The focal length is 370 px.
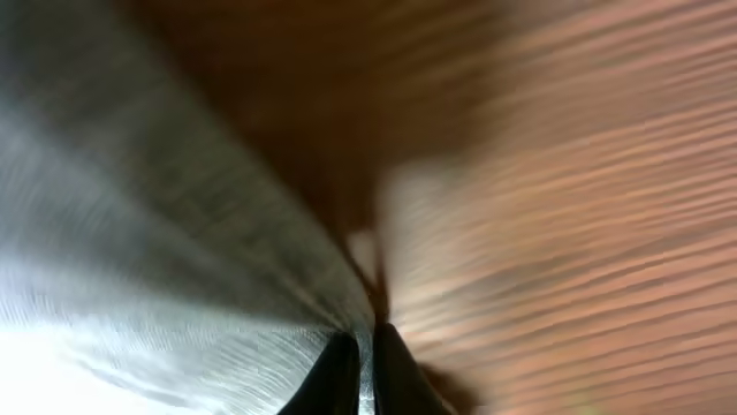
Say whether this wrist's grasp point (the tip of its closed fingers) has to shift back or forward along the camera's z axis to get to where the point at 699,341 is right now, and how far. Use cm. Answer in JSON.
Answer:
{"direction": "forward", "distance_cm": 2.3}

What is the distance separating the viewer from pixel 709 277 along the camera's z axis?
10.1cm

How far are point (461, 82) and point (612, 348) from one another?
10.2cm

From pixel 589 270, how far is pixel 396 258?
0.051 m

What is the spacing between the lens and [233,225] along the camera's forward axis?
0.262ft

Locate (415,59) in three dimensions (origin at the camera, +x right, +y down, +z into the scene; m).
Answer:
(0.008, -0.025, 0.063)

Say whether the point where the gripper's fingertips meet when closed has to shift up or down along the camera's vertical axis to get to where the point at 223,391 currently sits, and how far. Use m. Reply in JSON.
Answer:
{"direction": "down", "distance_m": 0.019}

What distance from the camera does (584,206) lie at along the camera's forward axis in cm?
8.3

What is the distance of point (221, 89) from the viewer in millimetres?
63

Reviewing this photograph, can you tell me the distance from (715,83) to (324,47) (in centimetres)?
7.3

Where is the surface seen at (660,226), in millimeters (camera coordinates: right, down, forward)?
(71, 5, 89)

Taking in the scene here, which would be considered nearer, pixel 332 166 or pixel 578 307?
pixel 332 166

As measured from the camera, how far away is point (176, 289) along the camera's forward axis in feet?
0.288

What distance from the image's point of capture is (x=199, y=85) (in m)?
0.064

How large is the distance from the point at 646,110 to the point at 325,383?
78 millimetres

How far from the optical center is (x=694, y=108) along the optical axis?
0.072 m

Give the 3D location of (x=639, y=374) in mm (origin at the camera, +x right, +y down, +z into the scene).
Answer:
(93, 57, 126)

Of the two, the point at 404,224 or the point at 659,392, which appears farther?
the point at 659,392

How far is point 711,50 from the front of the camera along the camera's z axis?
0.066 meters

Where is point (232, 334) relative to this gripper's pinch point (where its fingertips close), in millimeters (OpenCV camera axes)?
(-34, -2, 1)

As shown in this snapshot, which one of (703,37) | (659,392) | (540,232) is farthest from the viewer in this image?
(659,392)

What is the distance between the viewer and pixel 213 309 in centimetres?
9.1

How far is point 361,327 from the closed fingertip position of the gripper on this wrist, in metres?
0.004

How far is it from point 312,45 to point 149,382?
0.101 meters

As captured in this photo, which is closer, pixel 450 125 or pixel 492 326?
pixel 450 125

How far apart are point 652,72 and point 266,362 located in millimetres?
110

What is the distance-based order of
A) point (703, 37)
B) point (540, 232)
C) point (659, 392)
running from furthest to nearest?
point (659, 392)
point (540, 232)
point (703, 37)
